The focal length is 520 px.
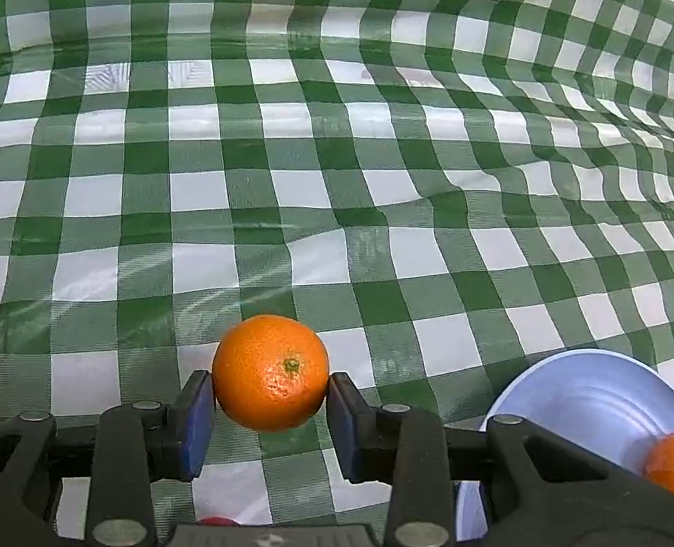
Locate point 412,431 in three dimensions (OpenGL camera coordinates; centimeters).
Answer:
(1.5, -3.0, -9.4)

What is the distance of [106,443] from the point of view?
79 millimetres

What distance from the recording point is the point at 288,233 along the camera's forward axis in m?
0.282

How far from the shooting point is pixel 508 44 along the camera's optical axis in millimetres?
429

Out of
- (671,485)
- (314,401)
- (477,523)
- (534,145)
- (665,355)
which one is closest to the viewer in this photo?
(314,401)

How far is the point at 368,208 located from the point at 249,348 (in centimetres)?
18.3

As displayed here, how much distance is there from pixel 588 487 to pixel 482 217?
0.272 meters

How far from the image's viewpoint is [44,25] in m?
0.295

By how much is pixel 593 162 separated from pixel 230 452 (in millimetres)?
366

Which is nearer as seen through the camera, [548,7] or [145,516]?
[145,516]

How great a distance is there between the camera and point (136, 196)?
27.3 centimetres

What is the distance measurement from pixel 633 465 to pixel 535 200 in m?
0.194

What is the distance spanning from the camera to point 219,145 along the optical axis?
1.018ft

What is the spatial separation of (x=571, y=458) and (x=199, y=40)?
0.371 meters

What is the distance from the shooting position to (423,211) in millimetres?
312

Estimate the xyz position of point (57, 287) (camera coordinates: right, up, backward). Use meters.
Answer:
(-0.137, -0.008, -0.226)

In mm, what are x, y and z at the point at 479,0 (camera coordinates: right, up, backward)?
(130, 234, -387)

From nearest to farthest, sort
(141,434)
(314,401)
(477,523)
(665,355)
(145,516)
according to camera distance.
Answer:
(145,516), (141,434), (314,401), (477,523), (665,355)

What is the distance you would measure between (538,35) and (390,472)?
1.520 feet

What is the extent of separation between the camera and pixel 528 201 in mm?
346

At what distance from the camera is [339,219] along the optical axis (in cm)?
29.9

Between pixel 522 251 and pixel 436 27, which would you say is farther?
pixel 436 27

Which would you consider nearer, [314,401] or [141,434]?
[141,434]
